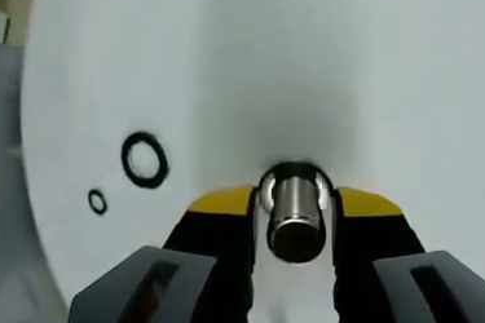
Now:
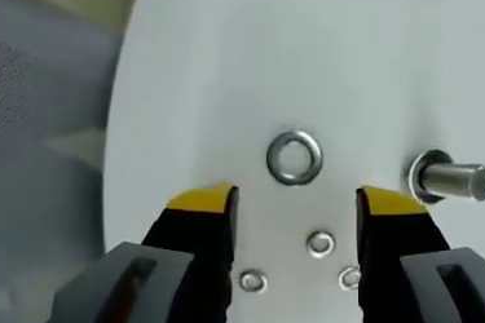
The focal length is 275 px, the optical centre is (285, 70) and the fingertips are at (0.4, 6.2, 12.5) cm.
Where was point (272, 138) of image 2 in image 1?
[125, 139]
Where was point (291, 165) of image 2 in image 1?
[143, 165]
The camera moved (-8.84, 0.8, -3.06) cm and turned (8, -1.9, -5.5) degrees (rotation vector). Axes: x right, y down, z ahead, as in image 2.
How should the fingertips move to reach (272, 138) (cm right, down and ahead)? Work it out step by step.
In image 1: (125, 139)
Lens distortion: too large to triangulate
Estimated depth ≈ 17.1 cm
Right of the camera = (x − centre x) × depth ÷ focal length = (272 − 285) × 17.1 ÷ 275 = -0.8 cm
Down from the camera = (y − centre y) × depth ÷ focal length = (138 − 70) × 17.1 ÷ 275 = 4.2 cm
Offset = (right, down, depth) − fingertips = (-0.8, 4.2, 17.1) − (0.4, 6.2, 12.5) = (-1.2, -2.0, 4.6) cm
If I closed now, would that point be between the fingertips? no
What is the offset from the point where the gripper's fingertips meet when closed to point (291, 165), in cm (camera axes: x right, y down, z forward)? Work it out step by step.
In image 1: (143, 165)
Lens distortion: too large to triangulate
Estimated depth ≈ 16.5 cm
Right of the camera ≈ 0.4 cm
Down from the camera ≈ 5.9 cm
Offset = (right, down, depth) − fingertips = (0.4, 5.9, 16.5) − (0.4, 6.2, 12.5) = (0.0, -0.3, 4.0) cm
If I closed now, would that point be between the fingertips? no
